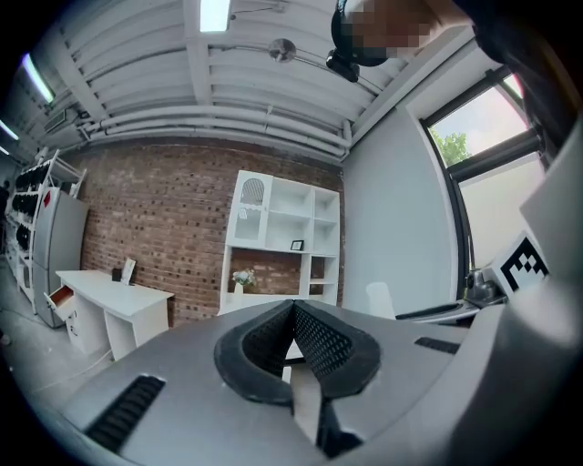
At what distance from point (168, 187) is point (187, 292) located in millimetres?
1135

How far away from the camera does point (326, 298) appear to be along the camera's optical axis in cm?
134.6

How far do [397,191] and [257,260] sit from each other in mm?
1541

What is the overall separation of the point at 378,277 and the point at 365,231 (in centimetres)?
51.9

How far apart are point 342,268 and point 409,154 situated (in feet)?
4.834

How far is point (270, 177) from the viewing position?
1192 millimetres

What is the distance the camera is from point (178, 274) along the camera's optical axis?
3.522 ft

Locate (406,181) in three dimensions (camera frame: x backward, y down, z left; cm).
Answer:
(-101.1, -47.8, -104.6)

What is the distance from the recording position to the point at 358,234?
1.555 m

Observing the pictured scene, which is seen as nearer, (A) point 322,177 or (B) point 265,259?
(B) point 265,259

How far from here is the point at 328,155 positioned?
1.725 m

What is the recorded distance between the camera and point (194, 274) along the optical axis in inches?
44.37

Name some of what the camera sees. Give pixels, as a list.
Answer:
- strip light (216, 14)

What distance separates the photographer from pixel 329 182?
1855 mm

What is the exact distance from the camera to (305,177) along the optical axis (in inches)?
68.48

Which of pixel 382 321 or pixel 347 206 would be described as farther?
pixel 347 206

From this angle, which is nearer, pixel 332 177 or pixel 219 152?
pixel 219 152

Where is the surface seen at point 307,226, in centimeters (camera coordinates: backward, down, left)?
(-133.3, -7.0, -14.1)
